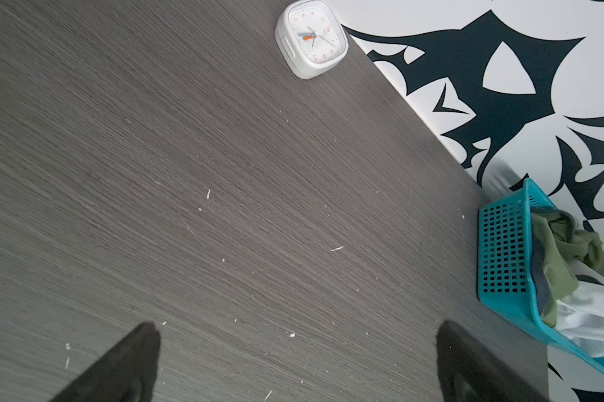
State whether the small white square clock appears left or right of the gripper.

right

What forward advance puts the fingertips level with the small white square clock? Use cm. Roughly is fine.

37

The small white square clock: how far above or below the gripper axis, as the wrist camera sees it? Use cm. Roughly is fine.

up: 7

